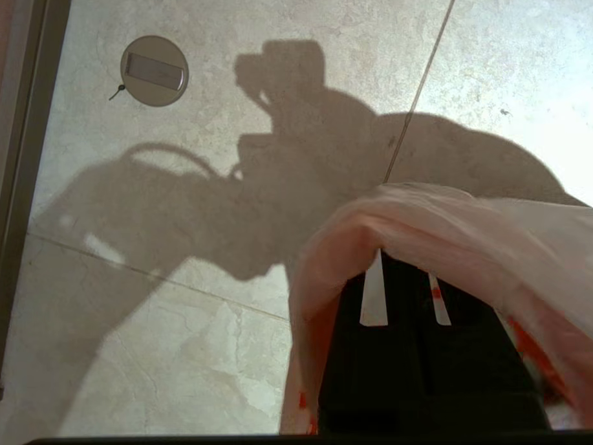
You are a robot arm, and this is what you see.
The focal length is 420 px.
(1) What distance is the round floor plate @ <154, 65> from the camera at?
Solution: Around 37.1 cm.
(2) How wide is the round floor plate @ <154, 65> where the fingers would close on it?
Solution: Around 6.1 cm.
